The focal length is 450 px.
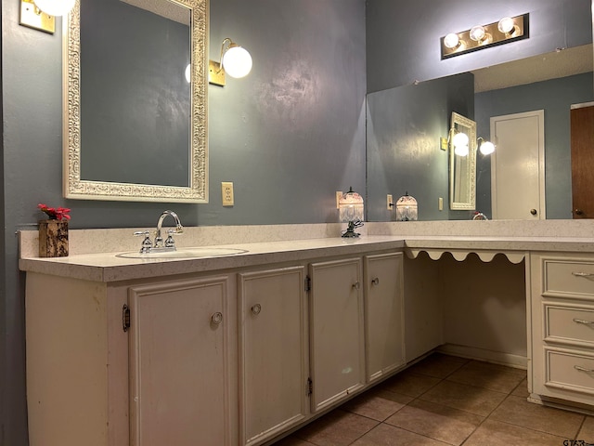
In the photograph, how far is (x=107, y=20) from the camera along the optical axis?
5.61 feet

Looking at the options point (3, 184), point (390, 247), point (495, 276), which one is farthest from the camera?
point (495, 276)

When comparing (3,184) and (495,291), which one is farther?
(495,291)

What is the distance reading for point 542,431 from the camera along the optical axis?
1901 millimetres

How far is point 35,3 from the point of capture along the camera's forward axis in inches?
57.6

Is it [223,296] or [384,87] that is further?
[384,87]

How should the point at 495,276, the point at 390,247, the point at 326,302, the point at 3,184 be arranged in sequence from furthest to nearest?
the point at 495,276 → the point at 390,247 → the point at 326,302 → the point at 3,184

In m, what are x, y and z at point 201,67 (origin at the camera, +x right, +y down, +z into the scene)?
(-0.43, -0.70, 2.02)

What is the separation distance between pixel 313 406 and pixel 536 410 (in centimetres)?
110

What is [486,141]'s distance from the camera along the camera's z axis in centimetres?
263

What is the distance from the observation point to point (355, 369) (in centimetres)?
210

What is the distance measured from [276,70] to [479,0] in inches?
52.6

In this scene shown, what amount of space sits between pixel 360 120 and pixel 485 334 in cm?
163

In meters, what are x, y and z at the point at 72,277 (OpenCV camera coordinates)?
(-0.64, 0.16, 1.28)

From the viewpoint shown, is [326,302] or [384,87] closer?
[326,302]

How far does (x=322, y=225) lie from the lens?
108 inches

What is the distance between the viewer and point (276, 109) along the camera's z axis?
96.7 inches

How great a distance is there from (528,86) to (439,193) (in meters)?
0.77

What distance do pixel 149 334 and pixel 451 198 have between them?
2075 mm

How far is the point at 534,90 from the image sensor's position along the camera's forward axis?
249 cm

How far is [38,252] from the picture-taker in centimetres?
151

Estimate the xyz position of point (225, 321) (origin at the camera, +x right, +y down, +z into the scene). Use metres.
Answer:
(-0.24, 0.33, 1.50)

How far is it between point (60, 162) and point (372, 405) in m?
1.74
